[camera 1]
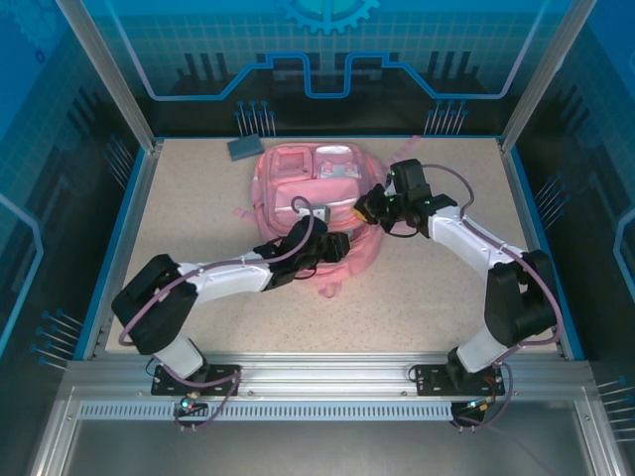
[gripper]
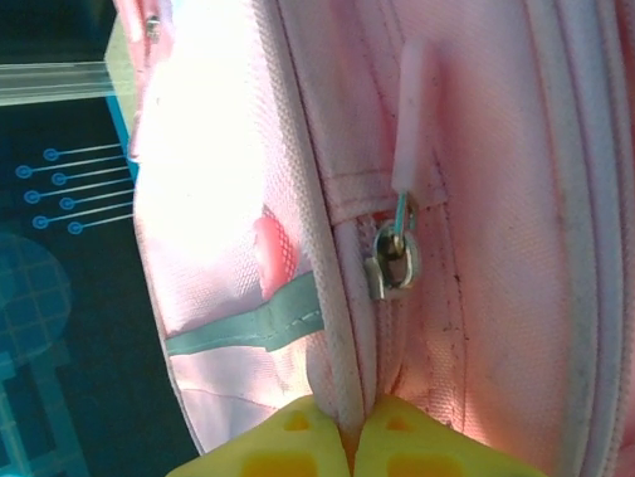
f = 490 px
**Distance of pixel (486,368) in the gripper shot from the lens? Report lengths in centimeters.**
10.1

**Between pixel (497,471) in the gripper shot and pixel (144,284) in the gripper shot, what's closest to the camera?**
pixel (497,471) in the gripper shot

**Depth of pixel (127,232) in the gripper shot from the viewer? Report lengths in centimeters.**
75.5

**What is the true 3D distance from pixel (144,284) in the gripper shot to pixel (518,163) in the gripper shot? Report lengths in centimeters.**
72.6

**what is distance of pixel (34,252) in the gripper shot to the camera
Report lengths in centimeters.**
68.9

